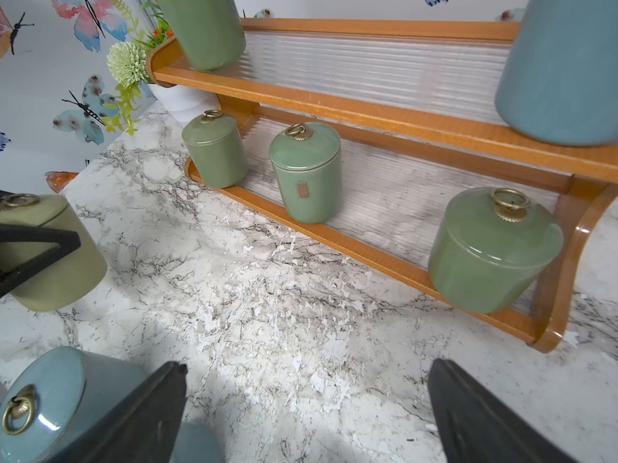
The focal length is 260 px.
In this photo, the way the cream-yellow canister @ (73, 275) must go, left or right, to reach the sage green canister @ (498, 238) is right.
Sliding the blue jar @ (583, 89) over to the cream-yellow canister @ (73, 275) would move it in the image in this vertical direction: down.
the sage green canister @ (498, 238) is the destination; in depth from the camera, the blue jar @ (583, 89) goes farther
